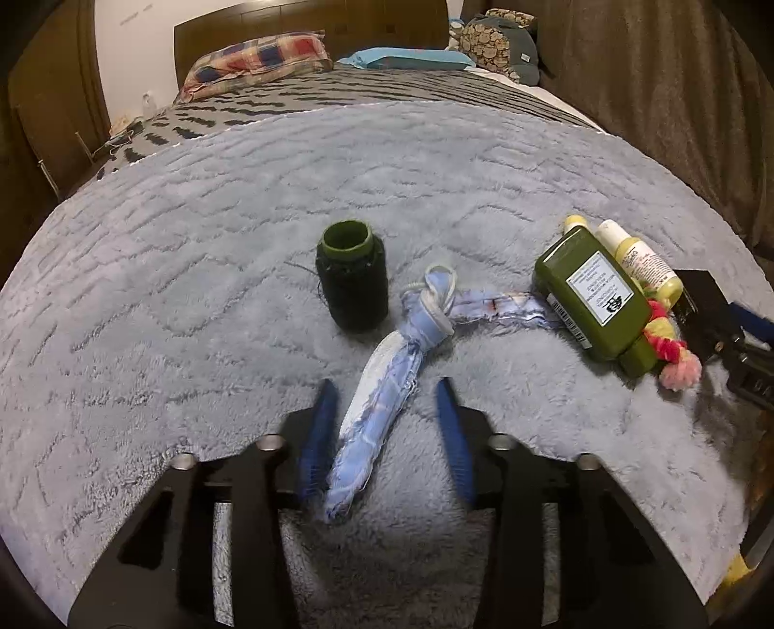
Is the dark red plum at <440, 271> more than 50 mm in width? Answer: No dark red plum visible.
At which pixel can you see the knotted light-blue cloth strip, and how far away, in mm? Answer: <387, 387>, 113 mm
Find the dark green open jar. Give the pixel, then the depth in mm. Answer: <353, 286>, 111 mm
